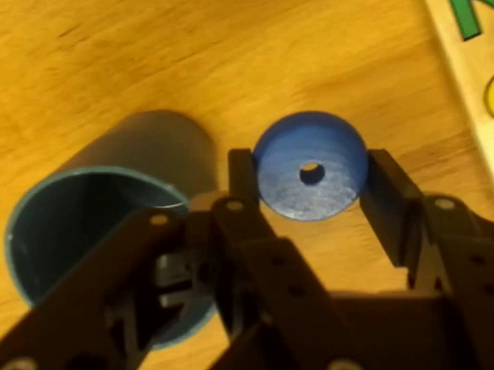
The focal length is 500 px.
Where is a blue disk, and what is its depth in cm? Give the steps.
Location: (310, 150)
Endpoints: (304, 112), (320, 219)
Size in the image = sqrt((320 - 304)**2 + (219 - 112)**2) = 108 px
True size ~ 3.4 cm
Distance = focal length * true size / size in the image = 500 * 3.4 / 108 = 15.7 cm
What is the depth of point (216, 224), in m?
0.120
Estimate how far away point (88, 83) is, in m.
0.233
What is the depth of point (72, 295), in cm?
9.2
